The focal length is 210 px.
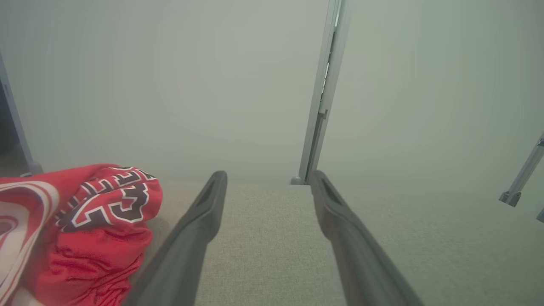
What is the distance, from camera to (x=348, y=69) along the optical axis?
67.1 centimetres

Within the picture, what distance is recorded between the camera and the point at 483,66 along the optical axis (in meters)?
0.678

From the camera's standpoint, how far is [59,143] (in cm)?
67.5

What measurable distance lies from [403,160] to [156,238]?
0.868 metres

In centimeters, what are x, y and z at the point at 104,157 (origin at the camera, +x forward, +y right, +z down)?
(71.1, -58.6, -1.7)

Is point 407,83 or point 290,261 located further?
point 407,83

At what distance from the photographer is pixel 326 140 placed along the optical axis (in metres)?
0.767

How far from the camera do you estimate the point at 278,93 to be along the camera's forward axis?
0.678 metres

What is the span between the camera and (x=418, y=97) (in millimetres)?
716

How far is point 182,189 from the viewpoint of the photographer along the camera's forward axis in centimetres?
41.9

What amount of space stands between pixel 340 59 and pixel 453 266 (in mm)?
605

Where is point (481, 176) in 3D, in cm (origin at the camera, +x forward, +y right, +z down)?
(86.0, 90.1, 5.8)

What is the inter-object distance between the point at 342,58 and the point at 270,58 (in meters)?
0.229

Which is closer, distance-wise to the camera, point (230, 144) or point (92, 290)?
point (92, 290)

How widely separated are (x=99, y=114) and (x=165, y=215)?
1.814 feet

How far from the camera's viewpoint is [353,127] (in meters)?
0.752

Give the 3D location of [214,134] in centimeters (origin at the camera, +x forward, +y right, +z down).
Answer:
(71.3, -19.7, -9.8)

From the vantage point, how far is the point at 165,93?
647 mm

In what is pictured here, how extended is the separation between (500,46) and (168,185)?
43.49 inches

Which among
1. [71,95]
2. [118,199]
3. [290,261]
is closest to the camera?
[118,199]

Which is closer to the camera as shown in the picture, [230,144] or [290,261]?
[290,261]

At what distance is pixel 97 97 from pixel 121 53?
0.160 metres

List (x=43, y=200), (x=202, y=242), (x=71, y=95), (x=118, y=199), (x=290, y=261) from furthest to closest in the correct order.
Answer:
(x=71, y=95) > (x=290, y=261) > (x=118, y=199) > (x=43, y=200) > (x=202, y=242)
